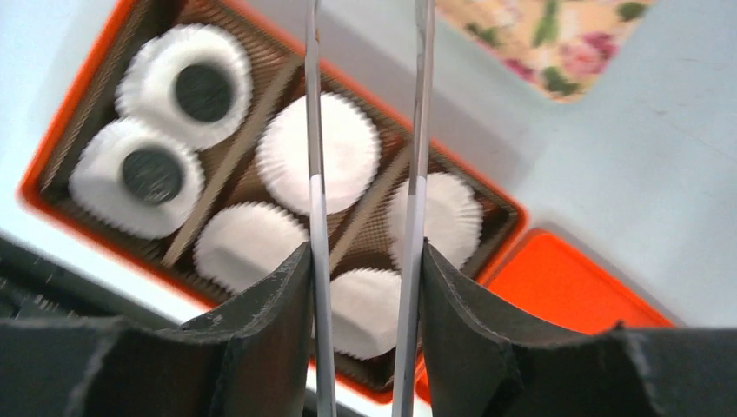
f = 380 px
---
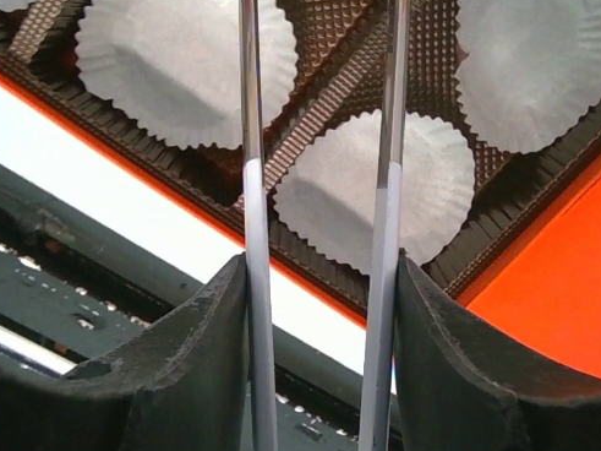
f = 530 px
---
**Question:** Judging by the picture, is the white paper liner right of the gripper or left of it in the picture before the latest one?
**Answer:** left

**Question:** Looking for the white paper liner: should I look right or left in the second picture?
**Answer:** right

